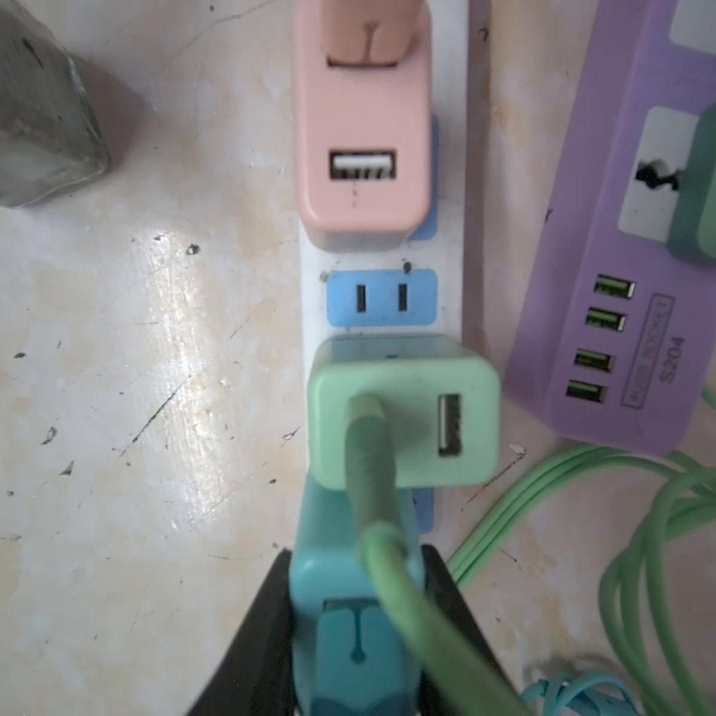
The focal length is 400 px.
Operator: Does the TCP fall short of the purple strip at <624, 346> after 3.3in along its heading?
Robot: Nope
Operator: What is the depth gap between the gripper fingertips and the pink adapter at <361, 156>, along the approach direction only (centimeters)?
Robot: Approx. 1.9cm
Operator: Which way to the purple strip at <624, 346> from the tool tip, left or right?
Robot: Right
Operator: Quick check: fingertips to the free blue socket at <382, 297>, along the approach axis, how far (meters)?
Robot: Approx. 0.052m
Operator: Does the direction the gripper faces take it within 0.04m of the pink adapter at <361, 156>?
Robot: Nope
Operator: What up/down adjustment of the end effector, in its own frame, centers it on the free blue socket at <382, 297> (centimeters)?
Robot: Up: 4.4cm
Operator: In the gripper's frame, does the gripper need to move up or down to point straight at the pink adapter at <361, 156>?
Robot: Up
